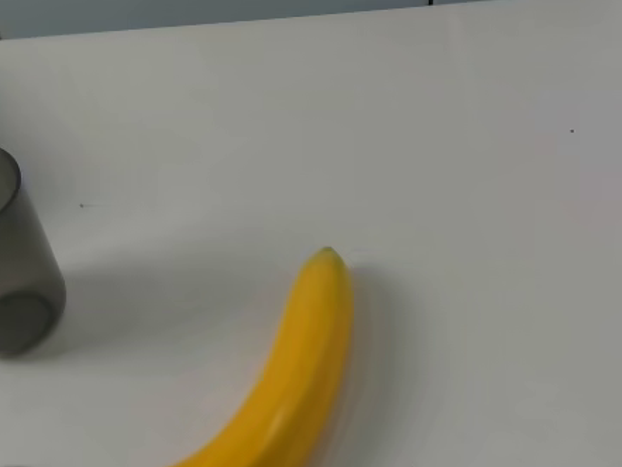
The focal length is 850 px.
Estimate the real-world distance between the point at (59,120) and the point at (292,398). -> around 0.307 m
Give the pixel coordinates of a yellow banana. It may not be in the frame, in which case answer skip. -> (254,418)
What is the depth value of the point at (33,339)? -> around 0.461 m
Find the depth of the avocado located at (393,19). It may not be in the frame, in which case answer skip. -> skip
